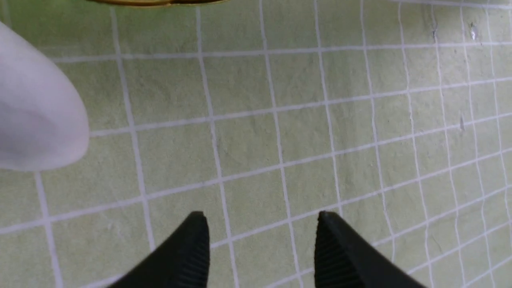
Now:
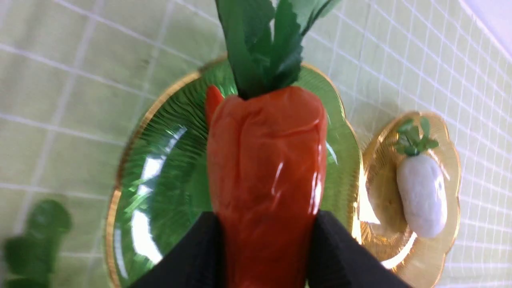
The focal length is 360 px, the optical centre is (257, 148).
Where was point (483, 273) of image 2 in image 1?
out of view
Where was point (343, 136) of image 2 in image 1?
out of view
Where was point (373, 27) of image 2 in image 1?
out of view
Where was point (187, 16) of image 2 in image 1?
out of view
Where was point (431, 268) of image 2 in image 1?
out of view
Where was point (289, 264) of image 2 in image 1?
moved
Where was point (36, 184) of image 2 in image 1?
out of view
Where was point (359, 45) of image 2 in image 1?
out of view
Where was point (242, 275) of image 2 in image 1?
moved
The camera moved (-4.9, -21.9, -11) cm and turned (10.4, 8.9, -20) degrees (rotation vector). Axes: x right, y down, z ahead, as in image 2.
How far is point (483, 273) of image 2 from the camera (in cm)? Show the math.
Match in image 1: out of view, so can't triangulate
Estimated depth ≈ 69.0 cm
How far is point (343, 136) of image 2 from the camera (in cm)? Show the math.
Match in image 1: out of view, so can't triangulate
Estimated depth ≈ 36.2 cm
